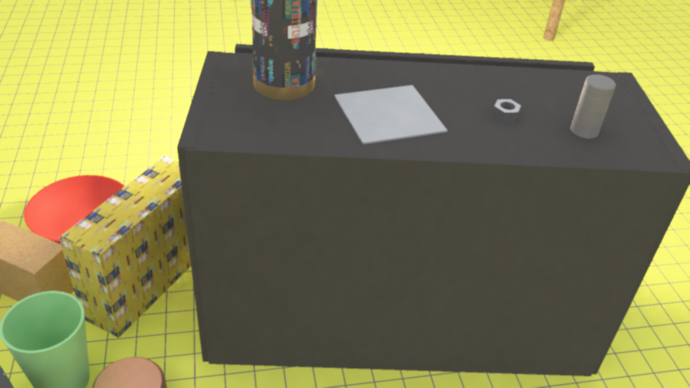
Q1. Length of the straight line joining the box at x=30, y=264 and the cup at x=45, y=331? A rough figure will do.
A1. 10 centimeters

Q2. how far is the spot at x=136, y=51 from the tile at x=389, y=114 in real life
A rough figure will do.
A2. 94 centimeters

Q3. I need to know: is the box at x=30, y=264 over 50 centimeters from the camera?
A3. Yes

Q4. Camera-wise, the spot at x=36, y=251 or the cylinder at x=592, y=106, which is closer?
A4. The cylinder at x=592, y=106

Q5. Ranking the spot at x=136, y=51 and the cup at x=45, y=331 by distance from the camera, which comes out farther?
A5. The spot at x=136, y=51

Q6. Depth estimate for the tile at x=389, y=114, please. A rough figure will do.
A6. 73 centimeters

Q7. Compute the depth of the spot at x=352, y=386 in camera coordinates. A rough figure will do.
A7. 86 centimeters

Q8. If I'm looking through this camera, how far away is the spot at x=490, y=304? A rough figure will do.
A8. 80 centimeters

